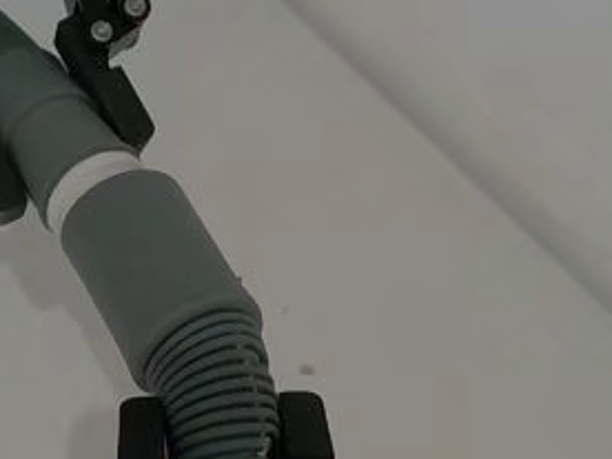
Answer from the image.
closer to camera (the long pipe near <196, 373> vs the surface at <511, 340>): the long pipe near <196, 373>
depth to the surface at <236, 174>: 357 mm
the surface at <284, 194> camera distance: 357 mm
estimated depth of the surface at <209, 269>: 169 mm
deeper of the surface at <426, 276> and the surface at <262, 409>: the surface at <426, 276>
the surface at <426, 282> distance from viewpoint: 347 mm
